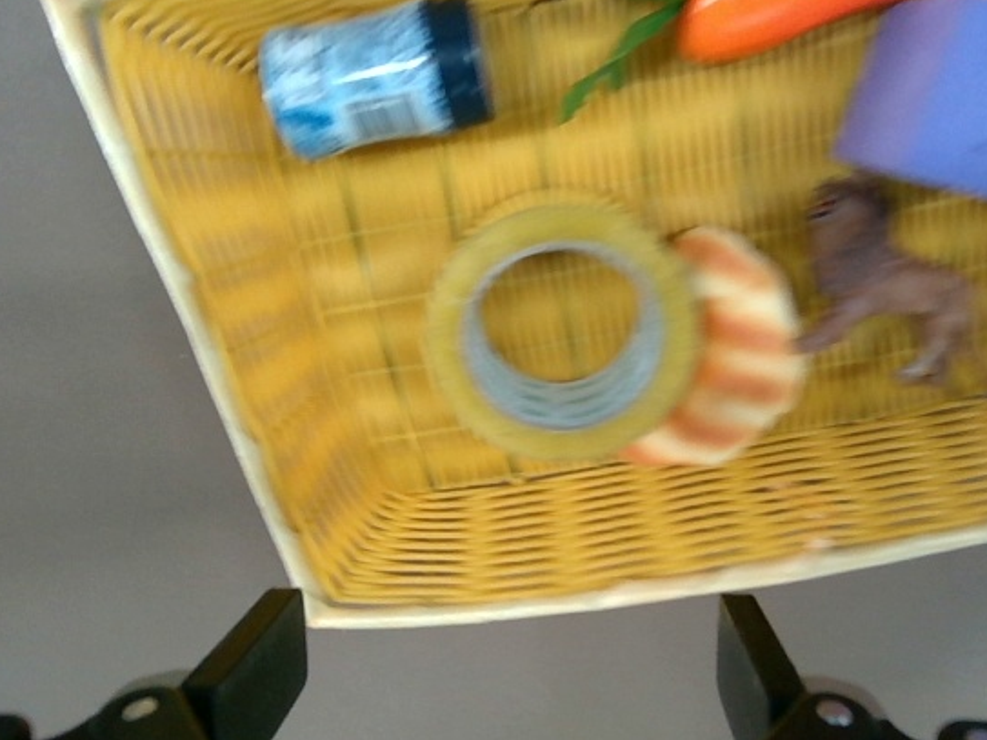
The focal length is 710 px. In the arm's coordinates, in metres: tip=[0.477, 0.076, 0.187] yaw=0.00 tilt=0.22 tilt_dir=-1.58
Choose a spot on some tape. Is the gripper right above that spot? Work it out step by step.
Tape: at (560, 330)
Where the gripper would land: (537, 348)
Error right in the picture ≈ 0.011 m
Error up in the picture ≈ 0.010 m
Picture right, in the arm's axes = (cos(yaw), sin(yaw)) = (cos(0.00), sin(0.00)) = (1.000, 0.000)
Picture up, in the arm's axes = (-sin(yaw), cos(yaw)) = (0.000, 1.000)
Move = error right * picture right + error up * picture up = 0.011 * (1.000, 0.000) + 0.010 * (0.000, 1.000) = (0.011, 0.010) m
Target = tip + move = (0.477, 0.076) + (0.011, 0.010) = (0.488, 0.086) m
Length of the move = sqrt(0.011^2 + 0.010^2) = 0.015 m
Lined up (within 0.02 m)? 0.015 < 0.02, so yes
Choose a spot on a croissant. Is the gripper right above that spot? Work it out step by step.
Croissant: at (733, 371)
Where the gripper would land: (537, 348)
Error right in the picture ≈ 0.086 m
Error up in the picture ≈ 0.001 m
Picture right, in the arm's axes = (cos(yaw), sin(yaw)) = (cos(0.00), sin(0.00)) = (1.000, 0.000)
Picture up, in the arm's axes = (-sin(yaw), cos(yaw)) = (0.000, 1.000)
Move = error right * picture right + error up * picture up = 0.086 * (1.000, 0.000) + 0.001 * (0.000, 1.000) = (0.086, 0.001) m
Target = tip + move = (0.477, 0.076) + (0.086, 0.001) = (0.563, 0.077) m
Length of the move = sqrt(0.086^2 + 0.001^2) = 0.086 m
Lined up (within 0.02 m)? 0.086 >= 0.02, so no
